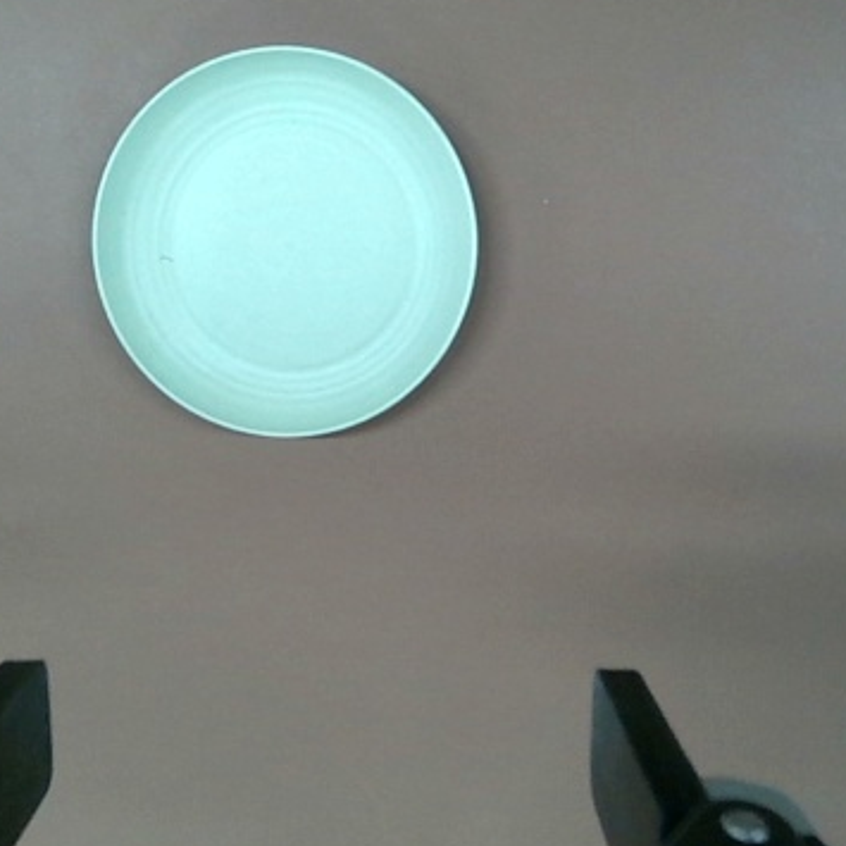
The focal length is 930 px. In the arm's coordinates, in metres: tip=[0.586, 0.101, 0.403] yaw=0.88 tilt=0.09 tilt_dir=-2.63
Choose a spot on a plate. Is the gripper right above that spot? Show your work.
Plate: pixel (284, 232)
Where the gripper would land: (423, 393)
Error right in the image ≈ -0.082 m
Error up in the image ≈ 0.097 m
Image right, in the arm's axes = (cos(yaw), sin(yaw)) = (cos(0.88), sin(0.88)) = (0.637, 0.771)
Image up, in the arm's axes = (-sin(yaw), cos(yaw)) = (-0.771, 0.637)
Move = error right × image right + error up × image up = -0.082 × (0.637, 0.771) + 0.097 × (-0.771, 0.637) = (-0.127, -0.001) m
New position = tip + move = (0.586, 0.101) + (-0.127, -0.001) = (0.459, 0.100) m
Length of the move = √((-0.127)² + (-0.001)²) = 0.127 m
Lined up (within 0.02 m)? 0.127 ≥ 0.02, so no
